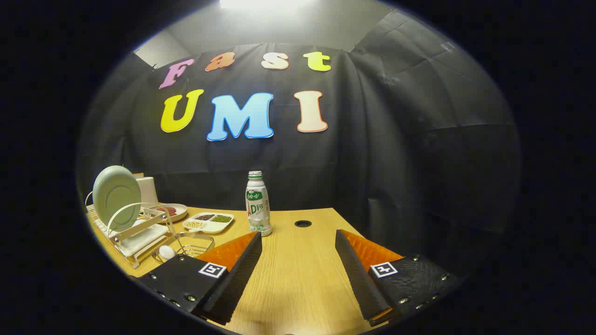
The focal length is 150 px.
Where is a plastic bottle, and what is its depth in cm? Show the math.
Location: (258, 202)
Edge pixels: (245, 205), (269, 202)
Span in the image = √((269 - 245)² + (205 - 202)²) = 24 px
True span ≈ 6.0 cm
Distance = focal length · true span / span in the image = 150 · 6.0 / 24 = 37.5 cm
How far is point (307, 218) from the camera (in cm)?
48.0
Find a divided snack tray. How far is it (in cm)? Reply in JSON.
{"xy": [208, 222], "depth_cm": 36.9}
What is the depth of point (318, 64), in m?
0.790
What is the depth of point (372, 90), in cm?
66.3
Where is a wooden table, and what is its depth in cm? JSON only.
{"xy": [298, 274], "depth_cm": 19.5}
